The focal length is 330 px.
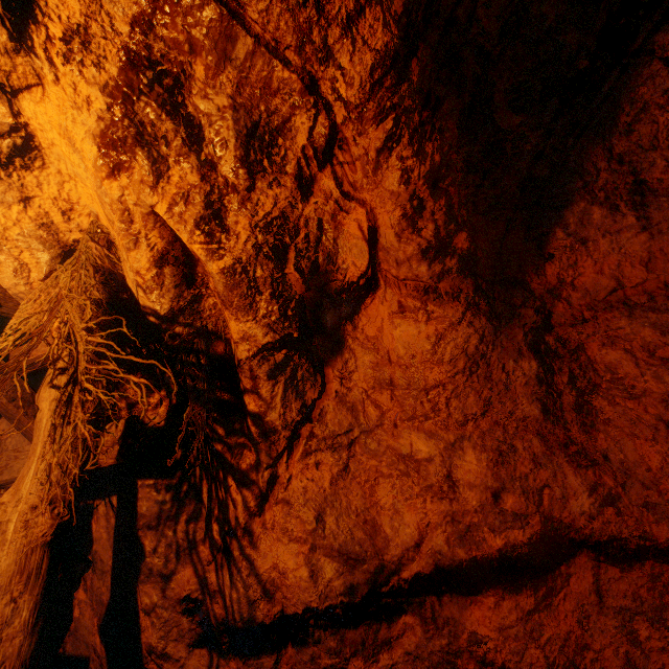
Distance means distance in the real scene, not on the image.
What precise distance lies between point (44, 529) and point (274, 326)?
1.49m

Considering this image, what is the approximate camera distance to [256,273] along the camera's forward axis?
4.98 ft

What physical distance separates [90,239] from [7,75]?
721 mm

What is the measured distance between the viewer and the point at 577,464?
4.42 ft

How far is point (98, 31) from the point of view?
1.23 metres

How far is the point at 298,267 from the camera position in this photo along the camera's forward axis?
159 centimetres

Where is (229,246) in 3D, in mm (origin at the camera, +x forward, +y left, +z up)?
(1494, 469, 395)

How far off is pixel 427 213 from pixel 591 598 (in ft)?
5.08

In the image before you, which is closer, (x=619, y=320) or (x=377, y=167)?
(x=377, y=167)

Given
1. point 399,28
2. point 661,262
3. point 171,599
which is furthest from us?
point 171,599

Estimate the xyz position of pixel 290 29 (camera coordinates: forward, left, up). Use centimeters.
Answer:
(114, 15, 104)

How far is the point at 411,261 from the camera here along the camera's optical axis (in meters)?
1.39

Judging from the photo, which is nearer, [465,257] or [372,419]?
[465,257]

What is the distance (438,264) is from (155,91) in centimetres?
134

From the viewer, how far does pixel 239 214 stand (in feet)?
4.93

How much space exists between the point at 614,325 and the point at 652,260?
0.31 m

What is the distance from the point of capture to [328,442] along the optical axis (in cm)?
165

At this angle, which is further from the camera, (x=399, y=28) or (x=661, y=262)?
(x=661, y=262)

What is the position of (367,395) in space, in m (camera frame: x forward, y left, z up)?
(1.65, -0.16, -0.30)

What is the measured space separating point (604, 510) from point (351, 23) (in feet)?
6.42

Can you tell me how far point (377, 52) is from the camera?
43.7 inches

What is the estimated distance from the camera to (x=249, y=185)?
153 centimetres

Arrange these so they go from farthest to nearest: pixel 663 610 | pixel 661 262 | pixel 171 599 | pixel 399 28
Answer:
pixel 171 599 > pixel 661 262 > pixel 663 610 > pixel 399 28
